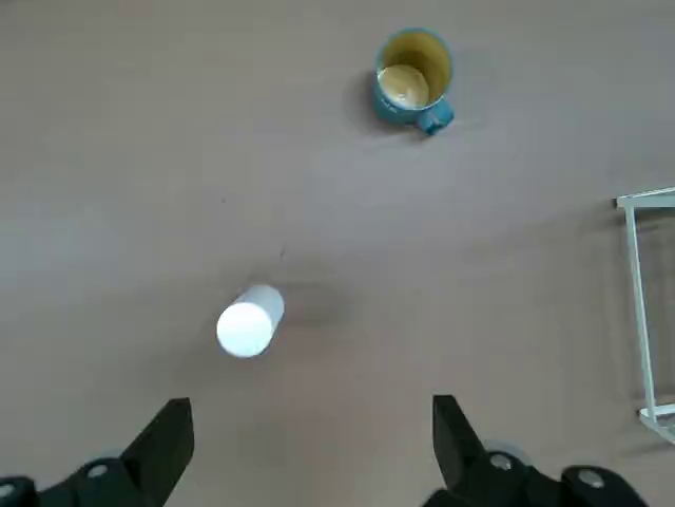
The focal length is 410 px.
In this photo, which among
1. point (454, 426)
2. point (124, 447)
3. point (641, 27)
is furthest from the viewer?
point (124, 447)

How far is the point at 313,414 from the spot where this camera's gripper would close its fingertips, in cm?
43.0

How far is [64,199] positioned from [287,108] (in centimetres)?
31.0

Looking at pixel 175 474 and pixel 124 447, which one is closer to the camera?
pixel 175 474

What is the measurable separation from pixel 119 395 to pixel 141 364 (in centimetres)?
5.4

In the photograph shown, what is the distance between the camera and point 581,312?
21.19 inches

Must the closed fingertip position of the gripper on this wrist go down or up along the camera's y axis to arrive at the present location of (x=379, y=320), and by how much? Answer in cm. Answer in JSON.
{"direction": "down", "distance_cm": 3.1}

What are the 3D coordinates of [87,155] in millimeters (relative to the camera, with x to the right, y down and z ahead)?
(-321, -127, 517)

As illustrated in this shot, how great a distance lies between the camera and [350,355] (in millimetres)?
545

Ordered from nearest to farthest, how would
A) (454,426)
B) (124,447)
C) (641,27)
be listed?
(454,426) < (641,27) < (124,447)

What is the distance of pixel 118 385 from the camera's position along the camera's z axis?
0.549 meters

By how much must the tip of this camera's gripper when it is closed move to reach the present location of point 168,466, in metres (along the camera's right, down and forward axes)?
(-0.041, 0.007, -0.037)

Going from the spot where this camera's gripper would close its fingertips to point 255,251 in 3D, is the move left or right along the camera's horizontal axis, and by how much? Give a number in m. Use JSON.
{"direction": "left", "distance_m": 0.099}

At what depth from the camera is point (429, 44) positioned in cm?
42.7

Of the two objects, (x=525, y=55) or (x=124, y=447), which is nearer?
(x=525, y=55)

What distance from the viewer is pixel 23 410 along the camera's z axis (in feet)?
1.813

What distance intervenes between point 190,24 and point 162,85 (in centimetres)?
8.1

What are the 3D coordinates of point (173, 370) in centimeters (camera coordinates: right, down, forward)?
(-22.3, 15.5, 54.7)

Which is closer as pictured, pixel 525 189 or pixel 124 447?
pixel 525 189

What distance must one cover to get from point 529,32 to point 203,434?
0.674 metres

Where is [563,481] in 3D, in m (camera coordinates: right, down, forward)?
(0.052, 0.052, 0.094)

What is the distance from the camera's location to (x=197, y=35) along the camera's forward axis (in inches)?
19.76

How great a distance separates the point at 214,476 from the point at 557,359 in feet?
1.626

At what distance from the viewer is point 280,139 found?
515 mm

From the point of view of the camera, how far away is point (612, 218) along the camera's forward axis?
52.5 centimetres

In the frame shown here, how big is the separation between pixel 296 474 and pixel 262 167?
1.377ft

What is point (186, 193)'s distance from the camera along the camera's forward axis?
1.714 ft
